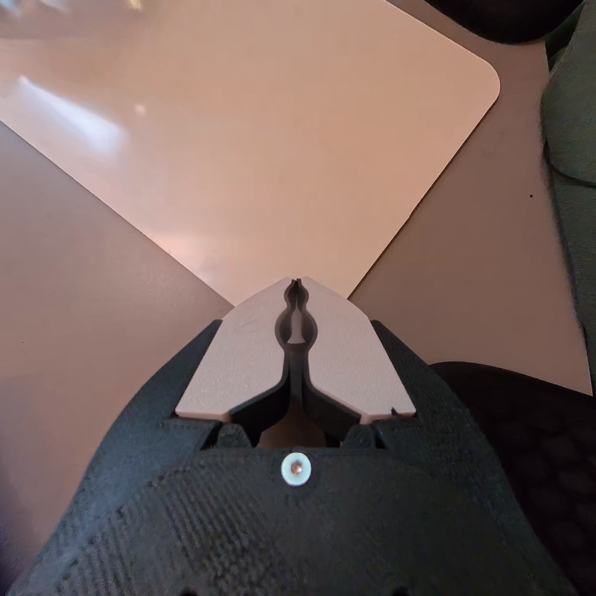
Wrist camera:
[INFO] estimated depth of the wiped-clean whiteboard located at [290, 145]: 16.2 cm
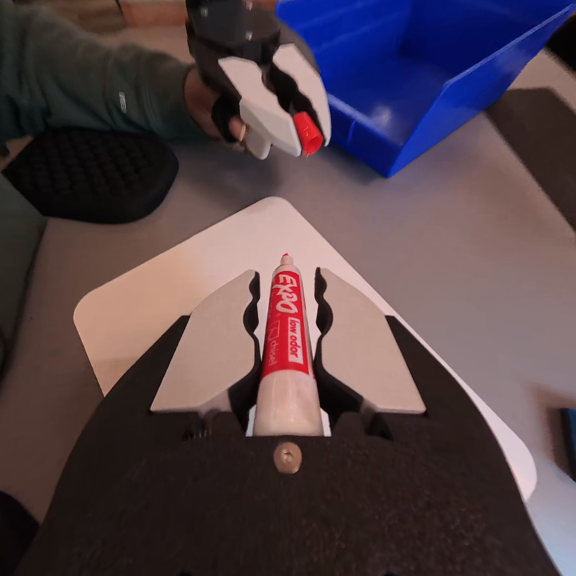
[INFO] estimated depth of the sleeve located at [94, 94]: 26.9 cm
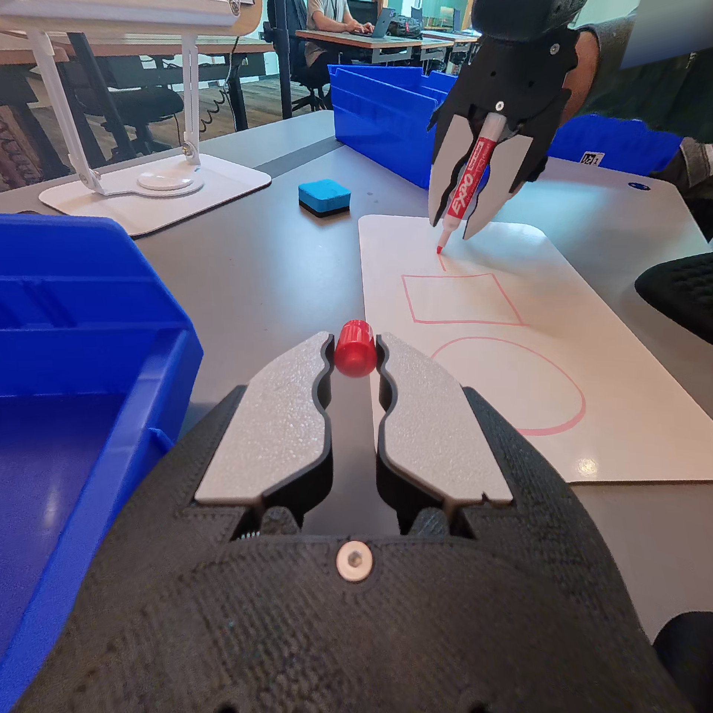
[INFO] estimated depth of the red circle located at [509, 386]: 21.0 cm
